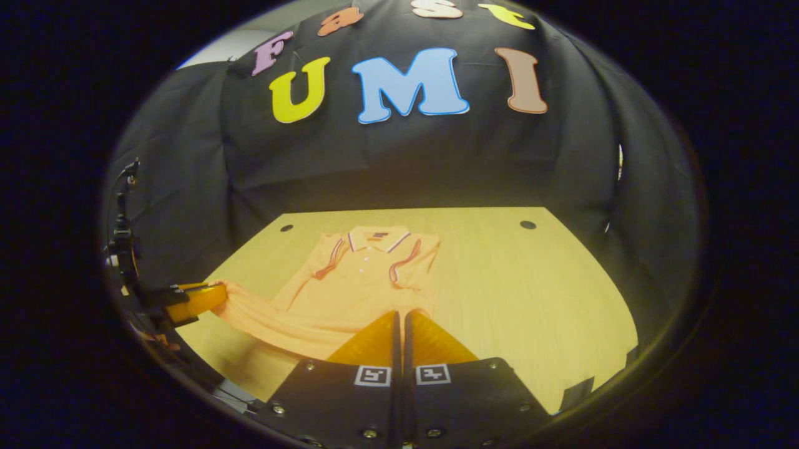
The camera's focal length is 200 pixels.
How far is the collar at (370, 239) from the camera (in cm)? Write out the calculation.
Physical size ~ 15.4 cm
Edges: (348, 239), (403, 239)
Size in the image = 403 - 348 = 55 px
Distance = focal length * physical size / size in the image = 200 * 15.4 / 55 = 56.0 cm
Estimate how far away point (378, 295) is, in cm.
36.2
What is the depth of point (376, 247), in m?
0.505
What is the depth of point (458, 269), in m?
0.411
